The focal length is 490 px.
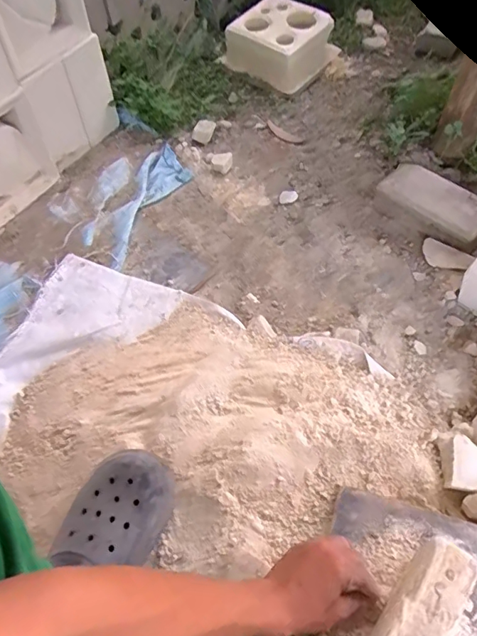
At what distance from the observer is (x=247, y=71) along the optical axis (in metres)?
1.276

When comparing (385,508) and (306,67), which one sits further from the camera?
(306,67)

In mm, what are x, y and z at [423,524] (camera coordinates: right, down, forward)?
(219, 245, 566)

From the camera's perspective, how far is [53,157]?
1.098 metres

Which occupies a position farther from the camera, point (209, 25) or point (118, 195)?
point (209, 25)

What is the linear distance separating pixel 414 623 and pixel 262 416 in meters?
0.301

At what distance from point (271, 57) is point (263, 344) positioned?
2.635 ft

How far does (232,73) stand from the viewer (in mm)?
1308

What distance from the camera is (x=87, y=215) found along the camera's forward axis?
988 mm

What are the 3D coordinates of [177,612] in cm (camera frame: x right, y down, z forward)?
(-4.2, 20.2, 32.6)

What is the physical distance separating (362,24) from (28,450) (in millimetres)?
1391

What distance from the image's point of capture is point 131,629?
292mm

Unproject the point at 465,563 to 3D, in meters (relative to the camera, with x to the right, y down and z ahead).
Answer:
(0.213, 0.229, 0.446)

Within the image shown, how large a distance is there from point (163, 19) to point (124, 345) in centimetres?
90.6

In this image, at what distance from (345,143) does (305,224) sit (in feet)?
0.903

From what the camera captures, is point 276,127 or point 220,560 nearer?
point 220,560

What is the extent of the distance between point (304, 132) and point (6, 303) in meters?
0.754

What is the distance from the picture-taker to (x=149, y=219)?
977 mm

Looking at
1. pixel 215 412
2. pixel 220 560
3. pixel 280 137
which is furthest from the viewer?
pixel 280 137

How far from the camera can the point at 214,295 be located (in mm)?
872

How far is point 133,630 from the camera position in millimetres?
293

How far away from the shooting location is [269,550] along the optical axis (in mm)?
575

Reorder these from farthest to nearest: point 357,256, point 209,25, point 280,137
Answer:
1. point 209,25
2. point 280,137
3. point 357,256
